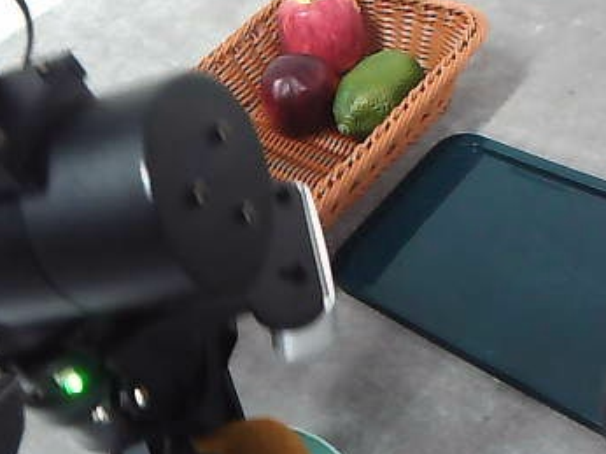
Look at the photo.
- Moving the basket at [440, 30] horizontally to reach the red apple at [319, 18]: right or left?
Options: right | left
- left
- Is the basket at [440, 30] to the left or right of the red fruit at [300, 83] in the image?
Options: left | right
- right
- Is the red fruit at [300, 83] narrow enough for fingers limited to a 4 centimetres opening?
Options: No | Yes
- No
